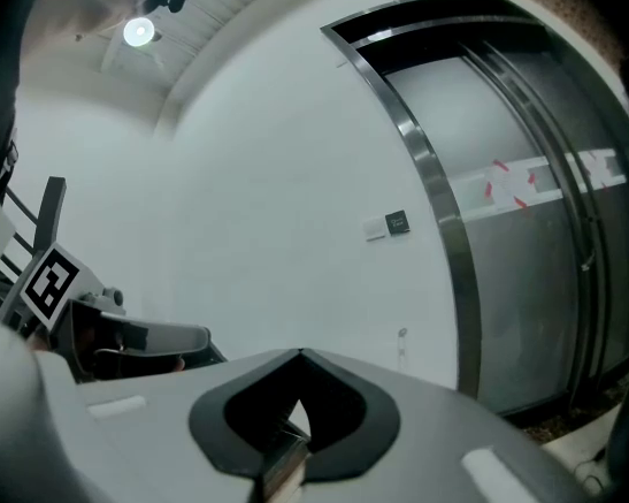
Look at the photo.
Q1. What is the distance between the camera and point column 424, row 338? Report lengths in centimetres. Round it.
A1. 62 cm

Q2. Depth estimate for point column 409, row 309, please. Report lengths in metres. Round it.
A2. 0.66 m

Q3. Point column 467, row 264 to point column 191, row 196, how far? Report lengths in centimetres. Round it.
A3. 203 cm

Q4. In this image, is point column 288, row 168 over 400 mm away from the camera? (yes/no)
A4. yes

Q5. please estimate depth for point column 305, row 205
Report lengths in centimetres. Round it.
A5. 90 cm

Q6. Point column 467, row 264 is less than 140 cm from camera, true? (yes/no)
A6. yes

